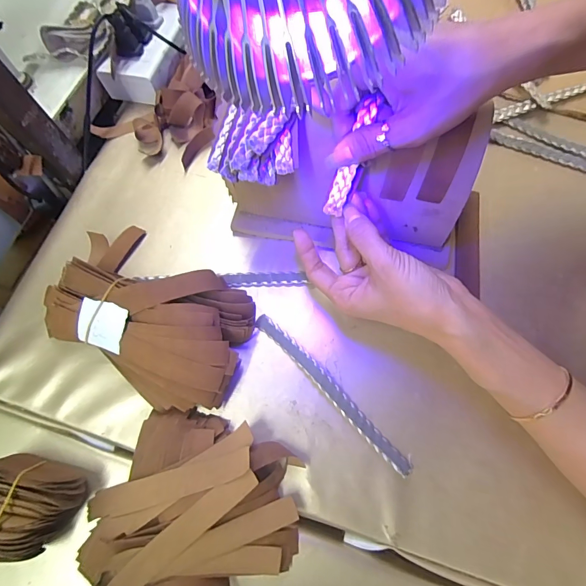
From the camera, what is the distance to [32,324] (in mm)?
342

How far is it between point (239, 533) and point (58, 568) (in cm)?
14.5

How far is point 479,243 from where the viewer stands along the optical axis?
352 millimetres

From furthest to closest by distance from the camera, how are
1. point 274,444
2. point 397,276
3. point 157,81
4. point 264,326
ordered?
point 157,81 → point 264,326 → point 274,444 → point 397,276

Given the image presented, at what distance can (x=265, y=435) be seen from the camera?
304mm

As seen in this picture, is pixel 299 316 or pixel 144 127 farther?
pixel 144 127

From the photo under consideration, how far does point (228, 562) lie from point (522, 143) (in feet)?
1.51

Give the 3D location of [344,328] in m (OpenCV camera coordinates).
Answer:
(0.046, 0.032, 0.331)

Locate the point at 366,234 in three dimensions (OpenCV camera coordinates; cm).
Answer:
(5.1, -4.1, 25.7)

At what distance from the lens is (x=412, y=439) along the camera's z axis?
0.30m

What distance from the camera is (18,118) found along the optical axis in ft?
1.05

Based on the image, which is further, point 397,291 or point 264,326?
point 264,326

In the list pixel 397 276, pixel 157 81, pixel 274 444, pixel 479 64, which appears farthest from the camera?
pixel 157 81

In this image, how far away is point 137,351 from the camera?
0.963 ft

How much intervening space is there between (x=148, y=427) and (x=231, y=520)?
0.10 metres

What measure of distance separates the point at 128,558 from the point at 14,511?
91 mm

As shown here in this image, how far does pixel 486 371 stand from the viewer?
25.1cm

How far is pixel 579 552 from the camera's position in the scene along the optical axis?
27.3 centimetres

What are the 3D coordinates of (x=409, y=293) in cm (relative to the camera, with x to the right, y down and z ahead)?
(7.9, 0.0, 25.0)

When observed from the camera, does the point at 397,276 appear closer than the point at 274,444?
Yes

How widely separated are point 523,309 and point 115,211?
0.40m

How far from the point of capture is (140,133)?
40.6 cm

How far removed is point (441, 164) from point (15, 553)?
0.41 meters
